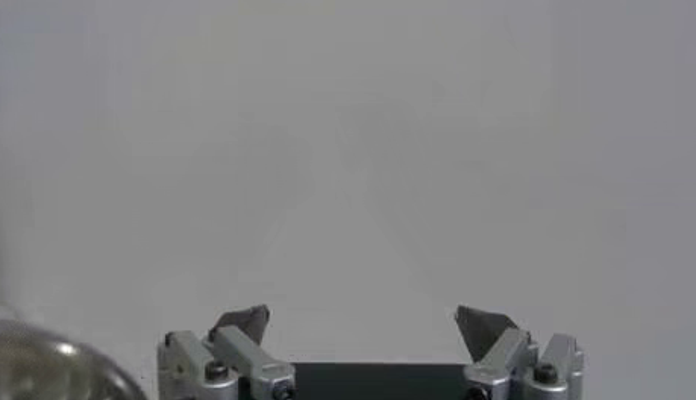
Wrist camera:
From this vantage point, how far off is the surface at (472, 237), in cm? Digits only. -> 43.2
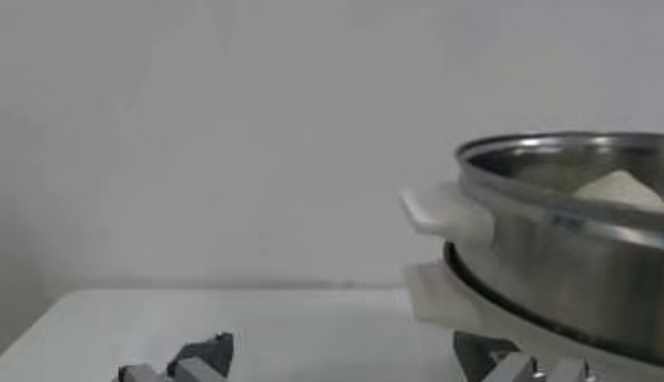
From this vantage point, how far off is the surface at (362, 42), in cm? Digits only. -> 63.2
